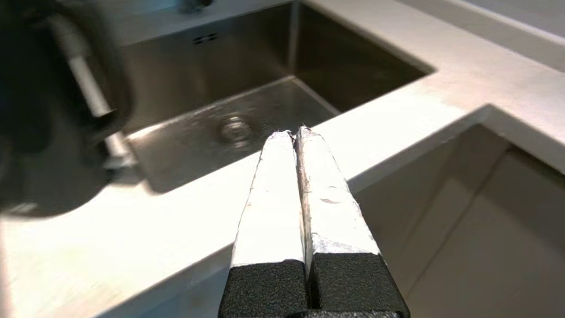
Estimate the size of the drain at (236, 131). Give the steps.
Actual size ≈ 7.9 cm
Opposite edges: (221, 123), (250, 138)
Size in the image = sqrt((250 - 221)^2 + (138 - 123)^2) = 33 px
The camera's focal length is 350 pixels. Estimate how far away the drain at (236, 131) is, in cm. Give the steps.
Distance = focal length * actual size / size in the image = 350 * 7.9 / 33 = 83.8 cm
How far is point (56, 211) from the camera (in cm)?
37.1
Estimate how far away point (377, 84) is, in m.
0.71
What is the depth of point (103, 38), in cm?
28.1
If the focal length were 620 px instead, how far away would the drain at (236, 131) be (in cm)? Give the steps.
Distance = focal length * actual size / size in the image = 620 * 7.9 / 33 = 148.4 cm
